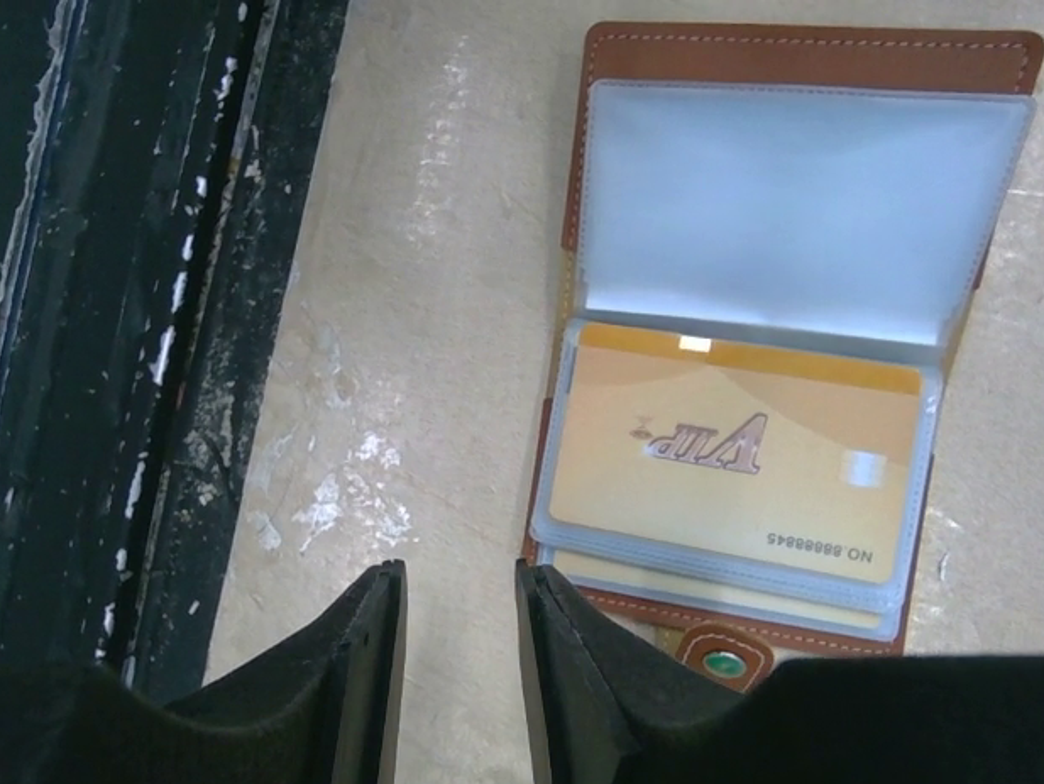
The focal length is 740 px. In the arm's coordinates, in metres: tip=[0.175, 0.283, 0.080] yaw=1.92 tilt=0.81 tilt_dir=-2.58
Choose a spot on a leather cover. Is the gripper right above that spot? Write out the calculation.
Leather cover: pixel (670, 51)
Spot straight below the gripper: (513, 547)
Offset right in the picture: about 0.046 m
Offset up in the picture: about 0.125 m
Picture right, in the arm's axes = (cos(yaw), sin(yaw)) = (cos(1.92), sin(1.92)) = (-0.342, 0.940)
Picture up, in the arm's axes = (-sin(yaw), cos(yaw)) = (-0.940, -0.342)
Move = offset right * picture right + offset up * picture up = 0.046 * (-0.342, 0.940) + 0.125 * (-0.940, -0.342) = (-0.133, 0.000) m
Goal = tip + move = (0.175, 0.283) + (-0.133, 0.000) = (0.042, 0.283) m
Length of the move = sqrt((-0.133)^2 + 0.000^2) = 0.133 m
Lined up (within 0.02 m)? 0.133 >= 0.02, so no
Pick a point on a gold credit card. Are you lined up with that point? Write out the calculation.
Gold credit card: pixel (735, 444)
Spot straight below the gripper: (513, 547)
Offset right in the picture: about 0.061 m
Offset up in the picture: about 0.030 m
Picture right, in the arm's axes = (cos(yaw), sin(yaw)) = (cos(1.92), sin(1.92)) = (-0.342, 0.940)
Picture up, in the arm's axes = (-sin(yaw), cos(yaw)) = (-0.940, -0.342)
Move = offset right * picture right + offset up * picture up = 0.061 * (-0.342, 0.940) + 0.030 * (-0.940, -0.342) = (-0.049, 0.047) m
Goal = tip + move = (0.175, 0.283) + (-0.049, 0.047) = (0.126, 0.330) m
Length of the move = sqrt((-0.049)^2 + 0.047^2) = 0.068 m
Lined up (within 0.02 m)? 0.068 >= 0.02, so no
